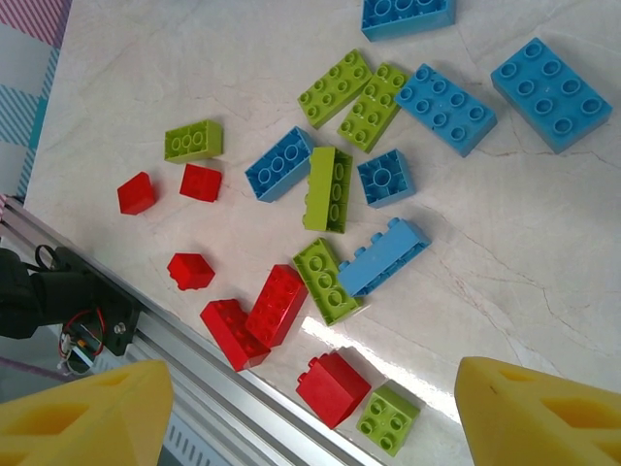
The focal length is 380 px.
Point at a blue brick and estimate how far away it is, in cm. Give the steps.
Location: (408, 15)
Endpoints: (362, 20), (454, 20)
Apparent size = 454 - 362 = 92 px
Physical size: about 6.7 cm
Depth = focal length * physical size / apparent size = 380 * 6.7 / 92 = 27.7 cm
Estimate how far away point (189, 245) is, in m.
0.402
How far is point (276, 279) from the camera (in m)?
0.317
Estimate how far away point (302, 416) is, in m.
0.319
